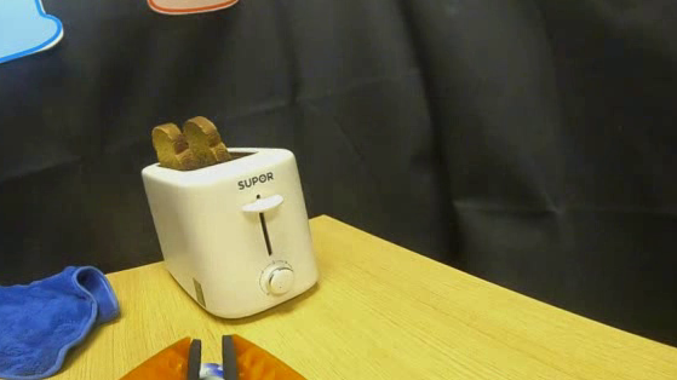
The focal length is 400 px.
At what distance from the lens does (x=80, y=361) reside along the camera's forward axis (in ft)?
0.857

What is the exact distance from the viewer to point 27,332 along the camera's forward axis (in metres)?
0.269

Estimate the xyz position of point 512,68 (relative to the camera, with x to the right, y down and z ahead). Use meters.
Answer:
(0.247, -0.170, 0.463)

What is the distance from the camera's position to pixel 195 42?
20.52 inches

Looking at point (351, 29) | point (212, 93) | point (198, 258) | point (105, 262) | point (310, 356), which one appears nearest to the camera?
point (310, 356)

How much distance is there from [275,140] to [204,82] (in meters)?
0.158

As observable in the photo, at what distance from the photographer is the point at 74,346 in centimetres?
28.3

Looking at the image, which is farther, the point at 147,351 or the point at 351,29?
the point at 351,29

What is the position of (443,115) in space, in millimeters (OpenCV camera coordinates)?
(162, -118, 554)

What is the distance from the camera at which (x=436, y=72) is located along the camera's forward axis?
0.540 meters

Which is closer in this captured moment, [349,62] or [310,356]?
[310,356]

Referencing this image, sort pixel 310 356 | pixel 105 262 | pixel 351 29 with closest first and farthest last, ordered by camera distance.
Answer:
pixel 310 356 < pixel 105 262 < pixel 351 29

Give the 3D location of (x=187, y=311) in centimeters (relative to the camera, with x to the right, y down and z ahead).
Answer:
(-14.7, 14.6, 36.2)

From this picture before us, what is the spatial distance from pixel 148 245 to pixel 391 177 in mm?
394

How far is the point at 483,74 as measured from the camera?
489mm

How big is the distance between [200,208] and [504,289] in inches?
11.07

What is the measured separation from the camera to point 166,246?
1.383ft

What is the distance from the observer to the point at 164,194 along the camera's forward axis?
0.354 m

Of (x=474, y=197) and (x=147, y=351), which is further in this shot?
(x=474, y=197)

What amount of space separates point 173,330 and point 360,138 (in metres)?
0.439

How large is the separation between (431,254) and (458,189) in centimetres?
12.7

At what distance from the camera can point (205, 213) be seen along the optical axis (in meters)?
0.304

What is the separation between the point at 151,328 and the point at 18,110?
1.196 feet
